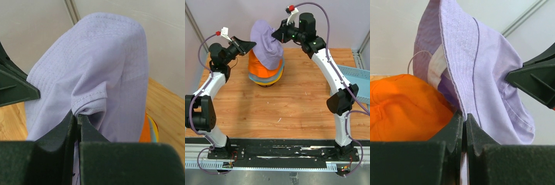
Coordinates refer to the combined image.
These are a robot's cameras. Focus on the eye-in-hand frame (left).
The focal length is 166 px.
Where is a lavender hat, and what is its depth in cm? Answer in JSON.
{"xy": [96, 73], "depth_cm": 14.9}
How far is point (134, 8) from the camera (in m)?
0.420
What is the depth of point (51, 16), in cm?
66.7
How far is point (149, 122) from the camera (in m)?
0.326
